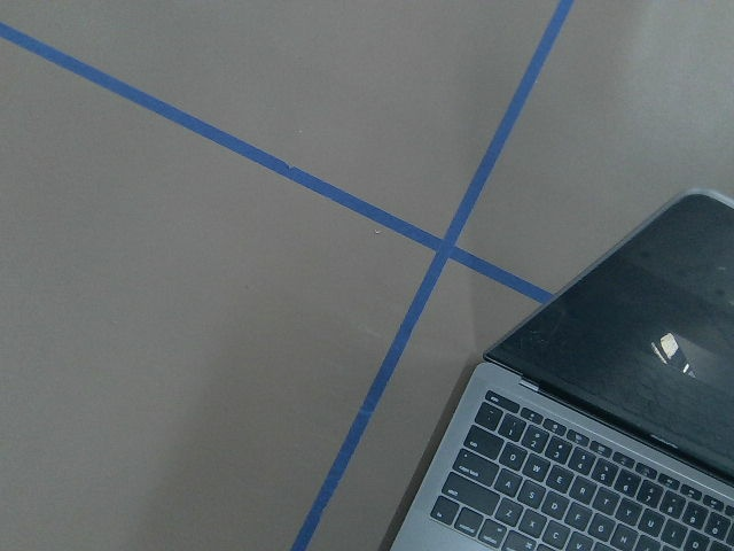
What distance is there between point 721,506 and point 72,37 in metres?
0.603

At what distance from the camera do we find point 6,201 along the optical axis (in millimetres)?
394

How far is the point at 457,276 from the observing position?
15.94 inches

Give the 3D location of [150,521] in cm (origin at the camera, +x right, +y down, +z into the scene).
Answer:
(-15.8, 17.8, 38.7)

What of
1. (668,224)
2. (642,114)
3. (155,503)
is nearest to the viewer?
(668,224)

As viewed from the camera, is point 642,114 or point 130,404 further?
point 642,114

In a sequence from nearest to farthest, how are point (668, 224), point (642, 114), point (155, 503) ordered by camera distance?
point (668, 224) < point (155, 503) < point (642, 114)

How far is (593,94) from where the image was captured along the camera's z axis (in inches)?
16.34

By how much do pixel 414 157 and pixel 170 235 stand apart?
193mm

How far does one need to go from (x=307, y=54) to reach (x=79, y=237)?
0.220m

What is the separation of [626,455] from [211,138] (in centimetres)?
39.1

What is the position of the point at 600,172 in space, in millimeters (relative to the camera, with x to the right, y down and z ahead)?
(181, -81, 413)

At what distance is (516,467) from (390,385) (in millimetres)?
110

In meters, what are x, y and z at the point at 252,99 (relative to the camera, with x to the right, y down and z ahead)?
(-0.087, -0.135, 0.405)

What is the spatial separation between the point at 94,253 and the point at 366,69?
0.810ft

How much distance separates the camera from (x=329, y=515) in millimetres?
392

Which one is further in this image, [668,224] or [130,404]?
[130,404]

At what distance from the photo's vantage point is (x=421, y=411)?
0.399 m

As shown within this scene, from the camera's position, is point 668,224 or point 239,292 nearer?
point 668,224

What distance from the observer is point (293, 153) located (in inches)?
15.90

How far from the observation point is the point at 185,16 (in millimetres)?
405

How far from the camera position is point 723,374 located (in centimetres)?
32.4

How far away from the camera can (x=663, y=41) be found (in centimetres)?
41.9
